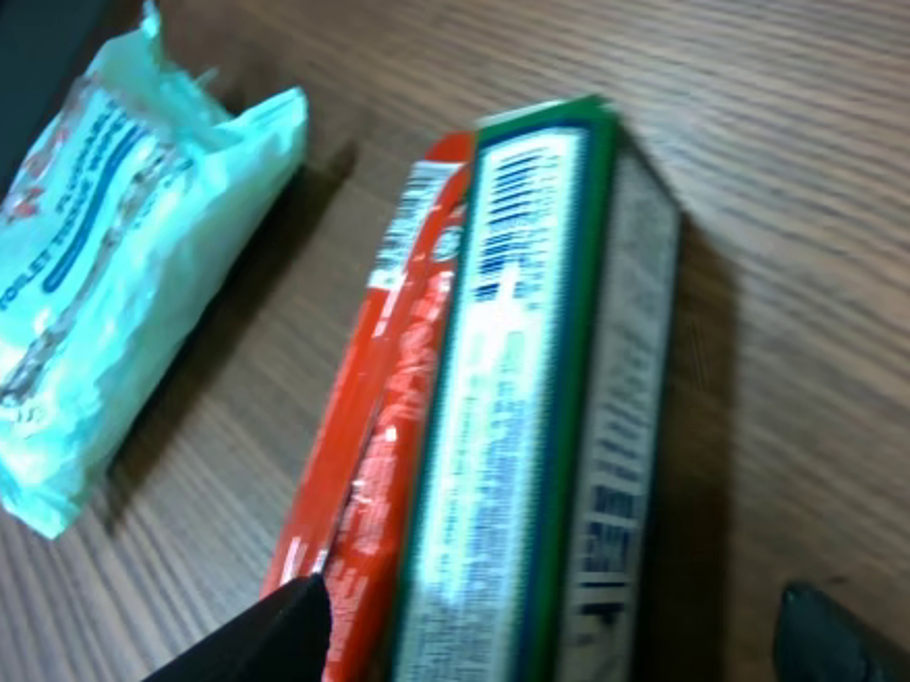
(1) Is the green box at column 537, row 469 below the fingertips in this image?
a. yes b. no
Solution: b. no
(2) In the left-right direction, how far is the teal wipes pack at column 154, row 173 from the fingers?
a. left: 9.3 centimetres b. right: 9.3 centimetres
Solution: a. left: 9.3 centimetres
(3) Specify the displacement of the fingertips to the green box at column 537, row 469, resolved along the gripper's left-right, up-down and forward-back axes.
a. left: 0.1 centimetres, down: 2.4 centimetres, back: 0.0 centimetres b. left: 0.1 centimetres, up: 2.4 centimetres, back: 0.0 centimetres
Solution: b. left: 0.1 centimetres, up: 2.4 centimetres, back: 0.0 centimetres
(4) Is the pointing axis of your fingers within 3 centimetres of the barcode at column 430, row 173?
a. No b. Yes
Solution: a. No
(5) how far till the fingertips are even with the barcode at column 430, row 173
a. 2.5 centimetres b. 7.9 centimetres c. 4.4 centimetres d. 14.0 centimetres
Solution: b. 7.9 centimetres
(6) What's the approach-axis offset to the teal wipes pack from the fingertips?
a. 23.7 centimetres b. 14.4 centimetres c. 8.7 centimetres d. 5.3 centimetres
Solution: c. 8.7 centimetres
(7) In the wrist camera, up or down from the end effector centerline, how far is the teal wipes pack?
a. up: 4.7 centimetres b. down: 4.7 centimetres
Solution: a. up: 4.7 centimetres
